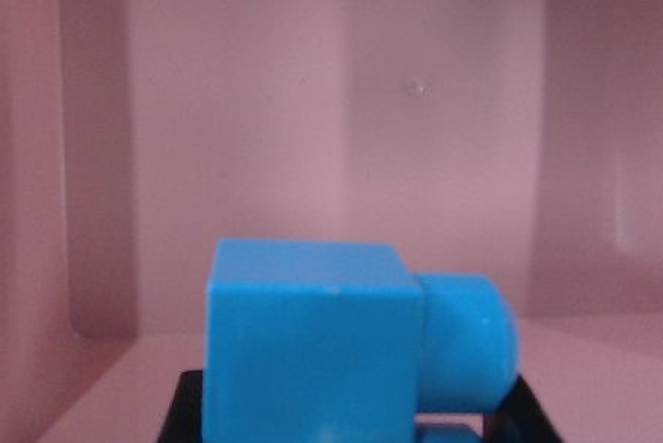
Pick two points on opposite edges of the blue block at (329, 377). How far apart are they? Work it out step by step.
Physical span ~ 3.9 cm
Edges: (206, 373), (416, 381)
Span in pixels = sqrt((416 - 206)**2 + (381 - 373)**2) = 210 px
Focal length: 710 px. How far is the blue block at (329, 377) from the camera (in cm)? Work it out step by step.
Distance = focal length * physical span / span in pixels = 710 * 3.9 / 210 = 13.2 cm
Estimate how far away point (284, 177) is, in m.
0.330
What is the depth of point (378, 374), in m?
0.130
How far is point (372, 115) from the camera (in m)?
0.332
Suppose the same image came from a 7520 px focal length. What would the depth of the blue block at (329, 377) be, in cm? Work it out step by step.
Distance = focal length * physical span / span in pixels = 7520 * 3.9 / 210 = 139.7 cm
